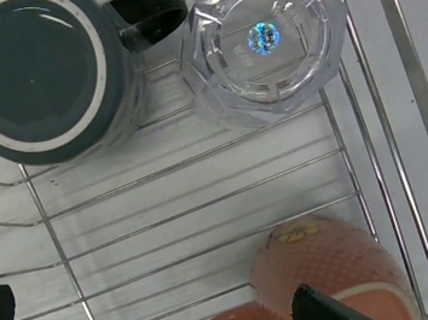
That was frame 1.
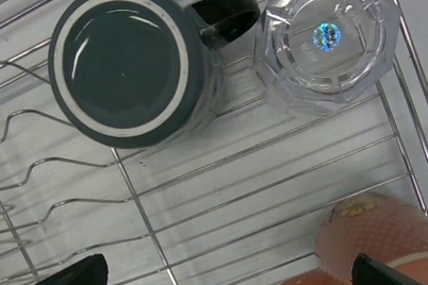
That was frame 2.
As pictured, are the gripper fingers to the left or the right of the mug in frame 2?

right

